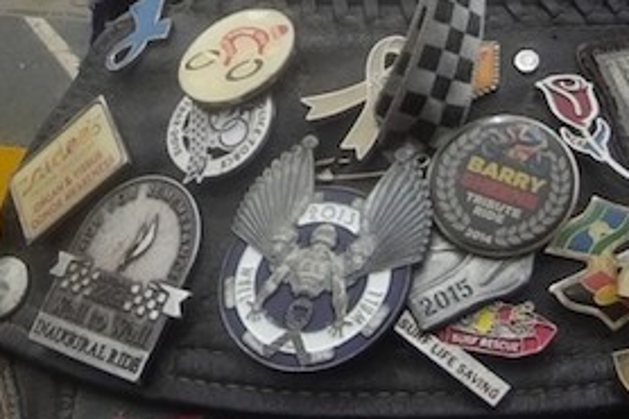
<question>check: width of the 2015 badge at pixel x=320, y=263 < 3.4 inches? (Y/N)</question>
<answer>Y</answer>
<question>What's the range from the camera to the 2015 badge at pixel x=320, y=263, in inches?</question>
<answer>29.8</answer>
<question>What's the camera depth reading for the checkered flag ribbon, in inches?</question>
<answer>30.2</answer>
